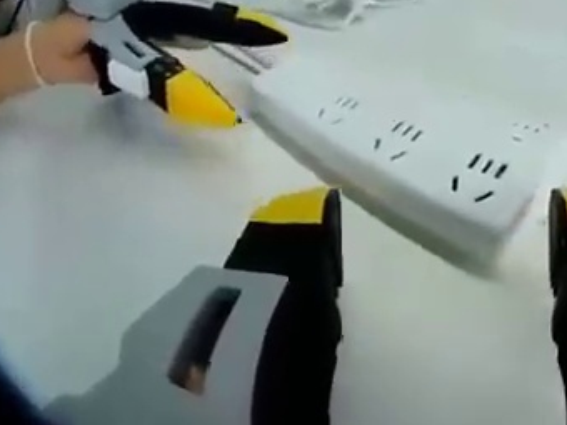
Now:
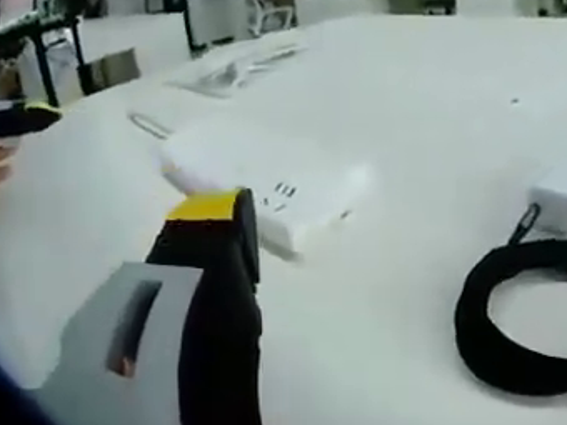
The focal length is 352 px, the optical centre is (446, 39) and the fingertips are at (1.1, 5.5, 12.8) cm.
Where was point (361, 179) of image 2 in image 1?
out of view
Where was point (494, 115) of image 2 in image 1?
out of view
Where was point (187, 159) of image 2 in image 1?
[291, 100]
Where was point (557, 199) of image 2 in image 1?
out of view
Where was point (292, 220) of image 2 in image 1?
[505, 214]
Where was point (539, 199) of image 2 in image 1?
out of view
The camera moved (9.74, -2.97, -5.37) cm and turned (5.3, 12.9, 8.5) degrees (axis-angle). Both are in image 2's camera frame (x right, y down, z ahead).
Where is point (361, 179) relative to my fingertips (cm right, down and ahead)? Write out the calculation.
In image 1: out of view, so can't triangulate
Depth ≈ 23.1 cm
Right of the camera ≈ -6.1 cm
Down from the camera ≈ 10.0 cm
Offset = (right, down, depth) - fingertips = (-6.1, 10.0, 23.1) - (1.1, 5.5, 12.8) = (-7.2, 4.5, 10.3) cm
Would the fingertips close on that exact spot? no
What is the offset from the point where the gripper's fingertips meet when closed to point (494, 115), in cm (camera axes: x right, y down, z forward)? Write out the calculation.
In image 1: out of view, so can't triangulate
Depth ≈ 35.4 cm
Right of the camera ≈ 4.9 cm
Down from the camera ≈ 7.9 cm
Offset = (right, down, depth) - fingertips = (4.9, 7.9, 35.4) - (1.1, 5.5, 12.8) = (3.8, 2.4, 22.6) cm
Would the fingertips close on that exact spot? no
